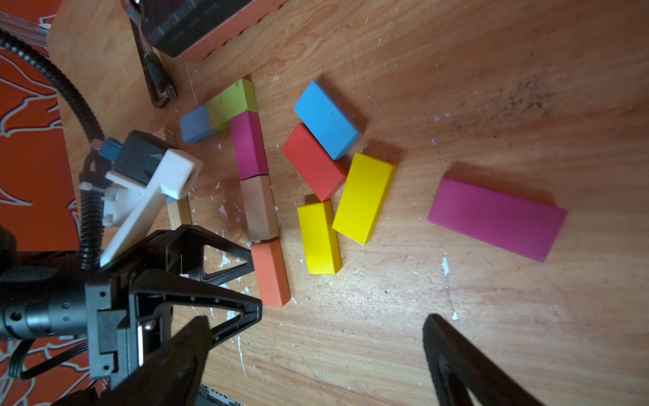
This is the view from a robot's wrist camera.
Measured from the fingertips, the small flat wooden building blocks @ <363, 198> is 10 cm away.
